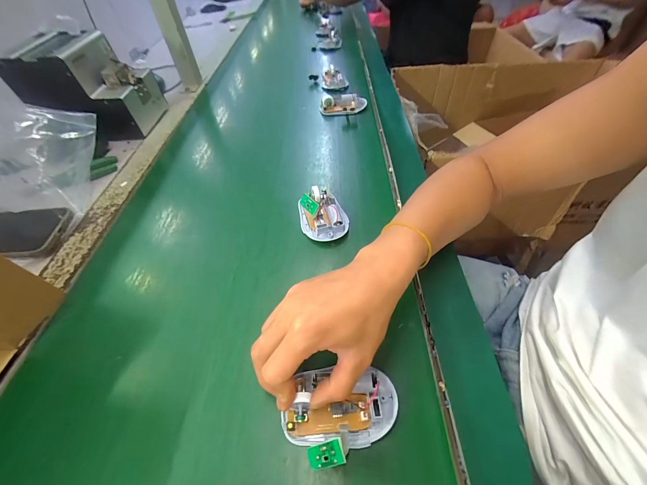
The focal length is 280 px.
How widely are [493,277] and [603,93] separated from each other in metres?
0.255

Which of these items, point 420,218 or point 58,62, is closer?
point 420,218

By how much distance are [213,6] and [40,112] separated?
1.712 meters

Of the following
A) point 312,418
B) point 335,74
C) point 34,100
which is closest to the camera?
point 312,418

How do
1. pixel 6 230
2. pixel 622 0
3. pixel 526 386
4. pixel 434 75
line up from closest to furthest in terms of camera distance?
1. pixel 526 386
2. pixel 6 230
3. pixel 434 75
4. pixel 622 0

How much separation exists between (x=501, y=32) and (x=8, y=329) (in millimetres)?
2576

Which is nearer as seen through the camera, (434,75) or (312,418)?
(312,418)

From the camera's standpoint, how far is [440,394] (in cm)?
24.5

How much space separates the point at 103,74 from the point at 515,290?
2.565 feet

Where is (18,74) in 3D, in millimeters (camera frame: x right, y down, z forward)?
(-507, -280, 464)

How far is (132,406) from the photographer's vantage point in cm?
45.8

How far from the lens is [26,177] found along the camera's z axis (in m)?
0.453

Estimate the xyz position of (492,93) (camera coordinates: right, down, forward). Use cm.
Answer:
(47.1, -41.6, 77.8)

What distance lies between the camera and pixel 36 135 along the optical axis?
1.263 ft

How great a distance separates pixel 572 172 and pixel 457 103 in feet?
2.236

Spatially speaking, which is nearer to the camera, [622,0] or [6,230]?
[6,230]

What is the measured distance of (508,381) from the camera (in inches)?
13.18

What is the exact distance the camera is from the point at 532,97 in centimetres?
77.9

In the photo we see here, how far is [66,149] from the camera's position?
43.4cm

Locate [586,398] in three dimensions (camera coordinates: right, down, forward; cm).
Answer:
(27.6, 16.4, 29.3)

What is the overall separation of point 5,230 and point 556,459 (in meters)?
0.759

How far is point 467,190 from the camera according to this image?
302mm

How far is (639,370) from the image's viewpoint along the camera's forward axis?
26.2cm
